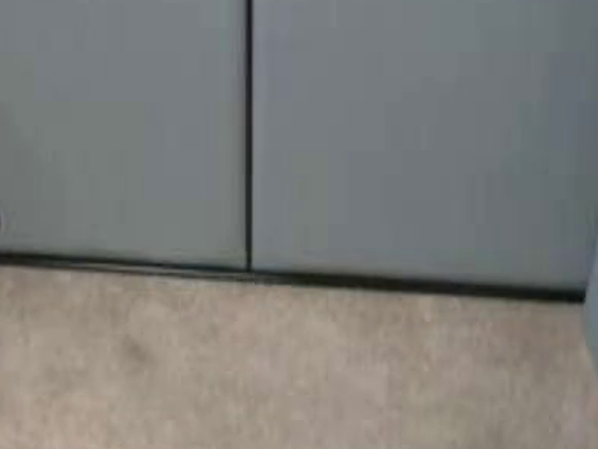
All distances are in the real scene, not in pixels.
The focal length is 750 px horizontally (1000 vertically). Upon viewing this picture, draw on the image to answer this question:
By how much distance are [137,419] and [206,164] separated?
0.25 m

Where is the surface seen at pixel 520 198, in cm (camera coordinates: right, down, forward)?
(25.0, -2.0, 86.9)

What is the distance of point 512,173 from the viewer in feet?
2.82

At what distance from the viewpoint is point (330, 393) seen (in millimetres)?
782

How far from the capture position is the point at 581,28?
798 millimetres

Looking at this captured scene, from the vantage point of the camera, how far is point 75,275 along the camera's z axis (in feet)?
3.06

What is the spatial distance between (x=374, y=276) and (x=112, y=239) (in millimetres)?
327

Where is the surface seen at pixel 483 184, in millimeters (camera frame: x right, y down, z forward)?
(208, -32, 867)

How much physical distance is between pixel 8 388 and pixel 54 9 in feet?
1.04

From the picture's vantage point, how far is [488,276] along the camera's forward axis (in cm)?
90.8

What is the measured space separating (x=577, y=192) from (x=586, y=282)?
9.2 cm

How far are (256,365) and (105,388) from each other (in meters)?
0.16

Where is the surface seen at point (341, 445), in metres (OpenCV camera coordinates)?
(0.040, 0.162, 0.728)

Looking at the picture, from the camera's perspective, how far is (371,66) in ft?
2.72

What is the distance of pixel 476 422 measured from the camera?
0.76 m

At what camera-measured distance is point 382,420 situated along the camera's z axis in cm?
75.2

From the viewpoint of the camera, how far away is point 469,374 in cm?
80.8

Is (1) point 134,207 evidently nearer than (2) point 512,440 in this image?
No

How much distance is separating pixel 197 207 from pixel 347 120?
0.652 feet
